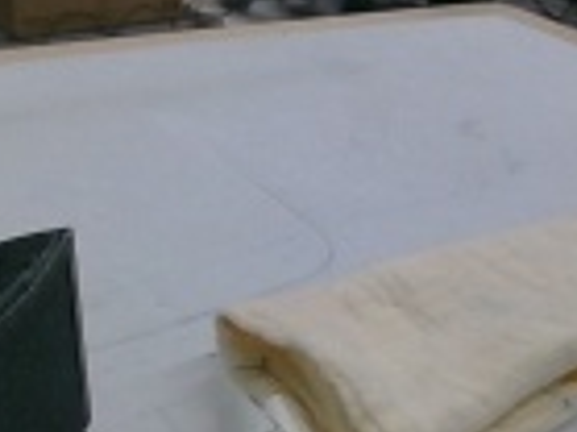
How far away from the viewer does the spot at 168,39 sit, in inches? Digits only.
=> 22.1
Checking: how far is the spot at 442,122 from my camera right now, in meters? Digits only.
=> 0.455
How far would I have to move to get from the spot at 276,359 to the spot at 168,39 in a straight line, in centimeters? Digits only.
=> 35.6
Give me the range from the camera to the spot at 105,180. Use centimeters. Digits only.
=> 35.9
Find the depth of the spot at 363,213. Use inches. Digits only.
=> 14.1
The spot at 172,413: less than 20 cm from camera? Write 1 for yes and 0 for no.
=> 0
